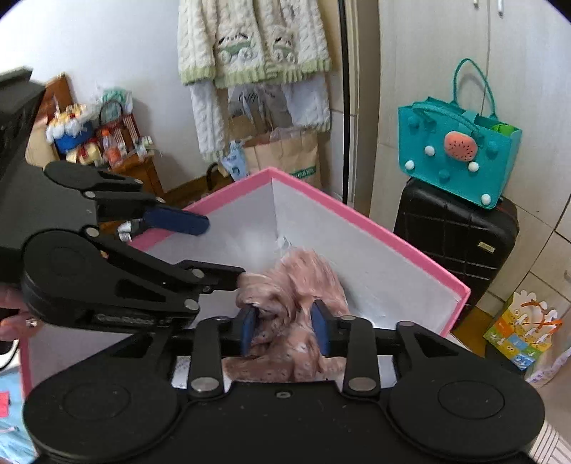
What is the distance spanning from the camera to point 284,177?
239mm

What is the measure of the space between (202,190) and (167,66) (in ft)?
2.71

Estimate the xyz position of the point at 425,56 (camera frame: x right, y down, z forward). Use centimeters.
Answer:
(41.8, -56.4, 54.1)

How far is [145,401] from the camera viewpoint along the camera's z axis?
0.05 metres

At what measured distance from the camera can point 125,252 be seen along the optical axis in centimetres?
11.2

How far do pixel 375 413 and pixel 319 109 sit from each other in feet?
3.93

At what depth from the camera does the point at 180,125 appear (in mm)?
1327

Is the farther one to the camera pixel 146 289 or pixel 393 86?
pixel 393 86

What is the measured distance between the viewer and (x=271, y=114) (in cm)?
139.6

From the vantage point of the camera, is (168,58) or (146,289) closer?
(146,289)

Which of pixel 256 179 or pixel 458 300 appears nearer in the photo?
pixel 458 300

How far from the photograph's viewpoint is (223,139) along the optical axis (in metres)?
0.96

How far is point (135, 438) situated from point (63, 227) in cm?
10.9

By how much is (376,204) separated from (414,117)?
1.758ft

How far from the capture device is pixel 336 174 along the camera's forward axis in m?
1.29

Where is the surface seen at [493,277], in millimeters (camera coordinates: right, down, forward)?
(591, 83, 567)

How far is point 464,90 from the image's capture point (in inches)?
20.38
